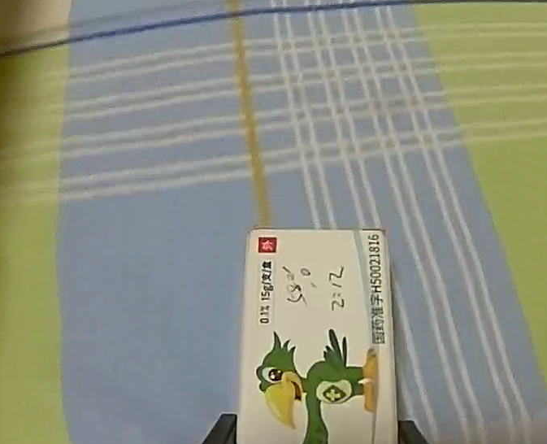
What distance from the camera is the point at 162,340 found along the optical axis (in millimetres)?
179

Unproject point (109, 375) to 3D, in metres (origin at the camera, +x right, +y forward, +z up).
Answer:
(-0.050, 0.173, -0.045)

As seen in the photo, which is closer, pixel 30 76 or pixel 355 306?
pixel 355 306

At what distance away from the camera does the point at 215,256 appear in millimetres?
192

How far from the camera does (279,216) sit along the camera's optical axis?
0.652 feet

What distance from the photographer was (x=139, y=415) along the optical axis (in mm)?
168

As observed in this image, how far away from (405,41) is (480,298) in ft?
0.36

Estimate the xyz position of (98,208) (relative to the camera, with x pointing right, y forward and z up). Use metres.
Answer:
(-0.059, 0.200, 0.005)

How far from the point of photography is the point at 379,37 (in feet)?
0.77

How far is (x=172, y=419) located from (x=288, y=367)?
4.6 cm

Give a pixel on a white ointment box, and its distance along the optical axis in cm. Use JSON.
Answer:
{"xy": [315, 373], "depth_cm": 14.3}

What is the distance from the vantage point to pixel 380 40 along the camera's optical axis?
235 mm

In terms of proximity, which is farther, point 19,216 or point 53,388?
point 19,216

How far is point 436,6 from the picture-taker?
0.803 feet

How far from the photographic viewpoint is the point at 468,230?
0.20 m

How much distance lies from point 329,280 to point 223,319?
43 millimetres

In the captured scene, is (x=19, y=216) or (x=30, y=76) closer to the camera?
(x=19, y=216)

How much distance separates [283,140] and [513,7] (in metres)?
0.13
